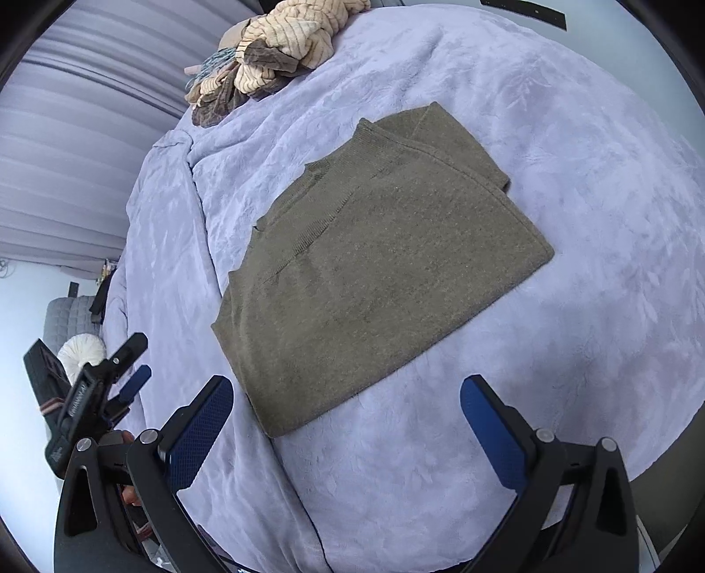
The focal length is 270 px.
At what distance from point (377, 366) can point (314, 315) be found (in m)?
0.099

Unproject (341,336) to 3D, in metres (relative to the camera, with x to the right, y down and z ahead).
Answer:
(-0.006, 0.042, 0.304)

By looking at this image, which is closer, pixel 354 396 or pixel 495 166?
pixel 495 166

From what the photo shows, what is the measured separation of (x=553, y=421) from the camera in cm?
17.0

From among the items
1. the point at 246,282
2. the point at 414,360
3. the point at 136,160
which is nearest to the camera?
the point at 414,360

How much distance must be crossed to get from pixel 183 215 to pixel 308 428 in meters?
0.624

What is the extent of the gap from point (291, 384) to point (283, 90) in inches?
23.40

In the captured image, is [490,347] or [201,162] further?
[201,162]

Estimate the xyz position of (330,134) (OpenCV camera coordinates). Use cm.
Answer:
(-2.5, -24.6, 35.1)

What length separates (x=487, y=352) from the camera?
0.732 feet

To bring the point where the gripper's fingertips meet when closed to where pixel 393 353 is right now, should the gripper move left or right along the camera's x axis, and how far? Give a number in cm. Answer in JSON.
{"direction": "right", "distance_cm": 4.6}

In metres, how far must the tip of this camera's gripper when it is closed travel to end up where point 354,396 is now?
0.183

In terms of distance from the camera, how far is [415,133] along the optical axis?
0.281 m

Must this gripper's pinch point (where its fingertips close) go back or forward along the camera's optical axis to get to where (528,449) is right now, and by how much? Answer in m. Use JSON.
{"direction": "back", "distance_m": 0.072}

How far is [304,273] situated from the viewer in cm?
34.0

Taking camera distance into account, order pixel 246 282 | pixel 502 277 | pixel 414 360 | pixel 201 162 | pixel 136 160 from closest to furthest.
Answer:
pixel 502 277, pixel 414 360, pixel 246 282, pixel 201 162, pixel 136 160

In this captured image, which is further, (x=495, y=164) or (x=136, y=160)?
(x=136, y=160)

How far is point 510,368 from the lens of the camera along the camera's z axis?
0.208m

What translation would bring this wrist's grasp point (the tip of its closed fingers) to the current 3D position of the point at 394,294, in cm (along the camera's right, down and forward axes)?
(4.8, -4.1, 14.7)

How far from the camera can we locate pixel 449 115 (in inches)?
10.05

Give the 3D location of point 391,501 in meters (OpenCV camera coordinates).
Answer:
(0.051, 0.231, 0.242)

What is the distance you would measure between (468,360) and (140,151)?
1.931 m

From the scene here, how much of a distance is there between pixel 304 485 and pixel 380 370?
8.43 inches

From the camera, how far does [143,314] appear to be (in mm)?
667

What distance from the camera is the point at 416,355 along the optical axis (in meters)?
0.258

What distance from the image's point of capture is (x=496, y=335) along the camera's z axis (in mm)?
220

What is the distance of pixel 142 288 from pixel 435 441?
3.003ft
